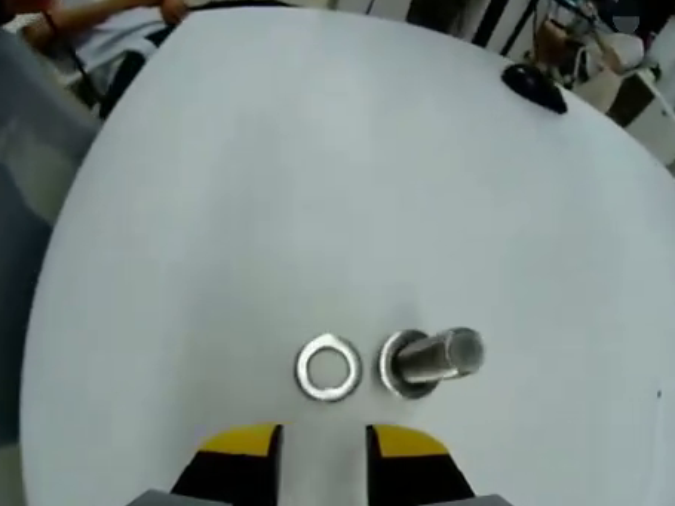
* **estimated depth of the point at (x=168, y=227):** 0.17 metres
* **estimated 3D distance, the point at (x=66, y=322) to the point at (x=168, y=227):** 0.09 metres
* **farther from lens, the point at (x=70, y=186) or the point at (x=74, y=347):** The point at (x=70, y=186)
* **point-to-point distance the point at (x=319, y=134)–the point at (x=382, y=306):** 0.13 metres
